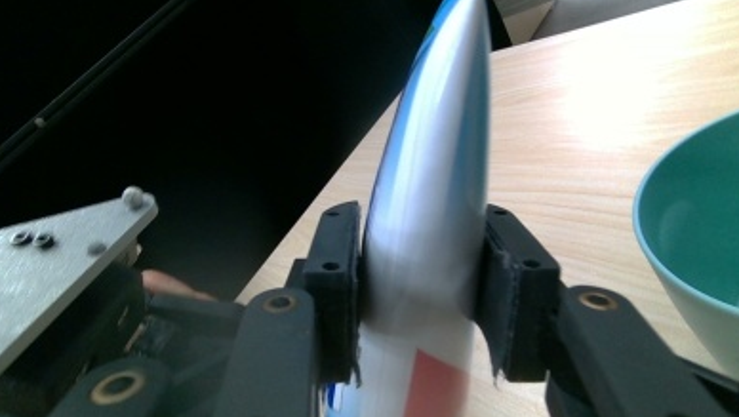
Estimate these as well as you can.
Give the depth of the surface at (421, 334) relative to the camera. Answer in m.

0.09

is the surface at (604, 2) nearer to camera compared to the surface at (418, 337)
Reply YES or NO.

NO

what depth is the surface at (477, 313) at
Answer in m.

0.09

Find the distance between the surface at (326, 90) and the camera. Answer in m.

1.51

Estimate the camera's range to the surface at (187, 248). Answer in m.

1.25

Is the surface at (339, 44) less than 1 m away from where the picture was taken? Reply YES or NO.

NO

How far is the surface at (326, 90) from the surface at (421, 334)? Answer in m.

1.51

